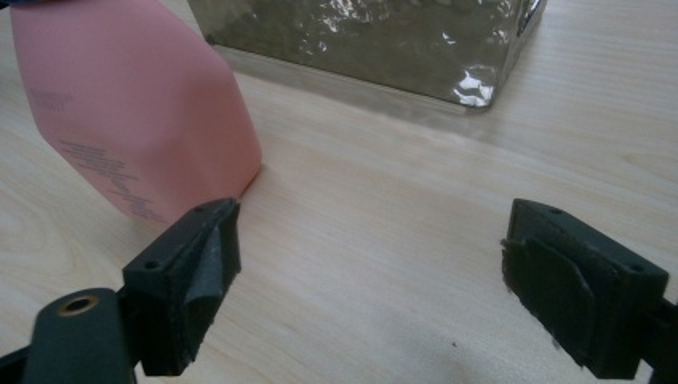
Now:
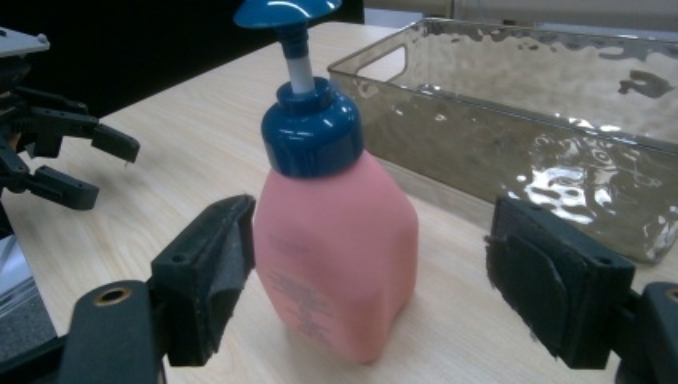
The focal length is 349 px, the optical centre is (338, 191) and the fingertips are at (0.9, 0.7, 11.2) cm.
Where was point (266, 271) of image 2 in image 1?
[57, 144]
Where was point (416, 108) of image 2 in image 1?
out of view
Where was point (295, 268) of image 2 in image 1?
[72, 125]
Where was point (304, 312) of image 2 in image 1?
[120, 186]
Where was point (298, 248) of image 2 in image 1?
[61, 98]
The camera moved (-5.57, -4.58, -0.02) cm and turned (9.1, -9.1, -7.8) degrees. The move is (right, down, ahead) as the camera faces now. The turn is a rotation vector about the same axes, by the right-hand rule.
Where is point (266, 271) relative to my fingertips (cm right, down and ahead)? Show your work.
In image 1: (57, 144)
Lens distortion: small
Corrected for the turn = (57, 144) rotated by (-9.1, 9.1, 7.8) degrees = (146, 172)
Parallax in x = 146 − 266 = -120 px
Pixels from centre = 146 − 338 = -192 px
Depth = (focal length × move right − pixels from centre × move ahead) ÷ parallax = (349 × (-5.57) − (-192) × (-0.02)) ÷ (-120) = (-1943.93 − 3.84) ÷ (-120) = -1947.77 ÷ (-120) = 16.2 cm
Right of the camera = (x − centre x) × depth ÷ focal length = (266 − 338) × 16.2 ÷ 349 = -3.3 cm
Down from the camera = (y − centre y) × depth ÷ focal length = (271 − 191) × 16.2 ÷ 349 = 3.7 cm
From the fingertips = (right, down, depth) − fingertips = (-3.3, 3.7, 16.2) − (0.9, 0.7, 11.2) = (-4.2, 3.0, 5.0) cm
Between the fingers? no
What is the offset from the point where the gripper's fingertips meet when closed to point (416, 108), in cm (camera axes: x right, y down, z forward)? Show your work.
In image 1: out of view, so can't triangulate
Depth by eye ≈ 25.2 cm
Right of the camera = (x − centre x) × depth ÷ focal length = (416 − 338) × 25.2 ÷ 349 = 5.6 cm
Down from the camera = (y − centre y) × depth ÷ focal length = (108 − 191) × 25.2 ÷ 349 = -6.0 cm
From the fingertips = (right, down, depth) − fingertips = (5.6, -6.0, 25.2) − (0.9, 0.7, 11.2) = (4.7, -6.7, 14.0) cm
Between the fingers? no
